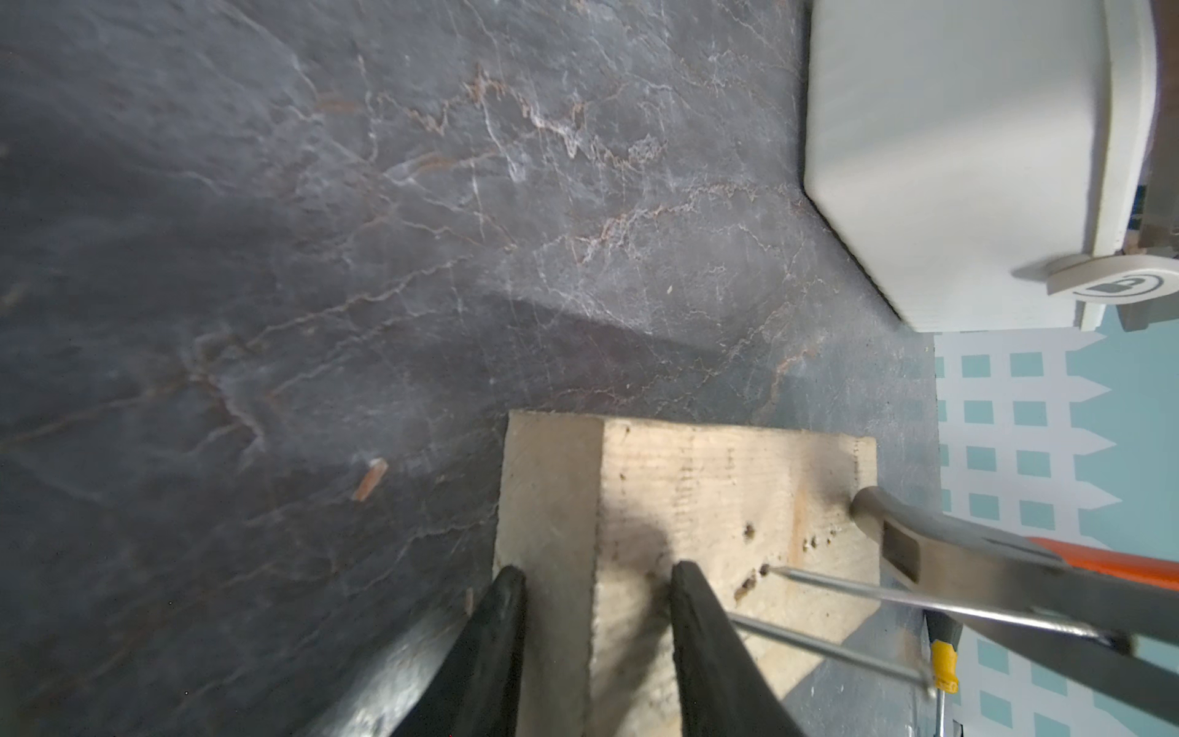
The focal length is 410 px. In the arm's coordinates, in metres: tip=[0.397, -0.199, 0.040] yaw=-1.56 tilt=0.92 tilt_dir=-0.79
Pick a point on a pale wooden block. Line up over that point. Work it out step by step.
Pale wooden block: pixel (624, 497)
Going straight down, the gripper lands at: (595, 591)
Error right in the picture ≈ -0.003 m
Error up in the picture ≈ 0.022 m
Picture right, in the arm's axes = (cos(yaw), sin(yaw)) = (cos(-1.56), sin(-1.56)) = (0.011, -1.000)
Picture up, in the arm's axes = (-sin(yaw), cos(yaw)) = (1.000, 0.011)
Move = error right * picture right + error up * picture up = -0.003 * (0.011, -1.000) + 0.022 * (1.000, 0.011) = (0.022, 0.003) m
New position = tip + move = (0.397, -0.199) + (0.022, 0.003) = (0.419, -0.196) m
Distance to move = sqrt(0.022^2 + 0.003^2) = 0.022 m
Lined up before the move (within 0.02 m)? 0.022 >= 0.02, so no
